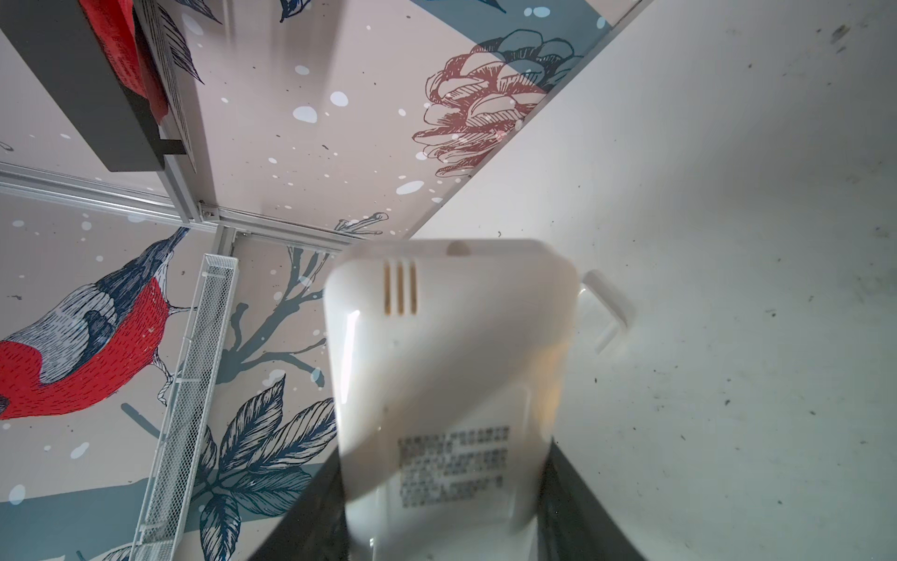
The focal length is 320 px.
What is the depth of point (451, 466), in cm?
7.6
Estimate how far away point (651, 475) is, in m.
0.207
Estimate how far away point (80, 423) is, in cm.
52.2
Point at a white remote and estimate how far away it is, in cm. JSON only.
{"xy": [452, 369], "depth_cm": 6.8}
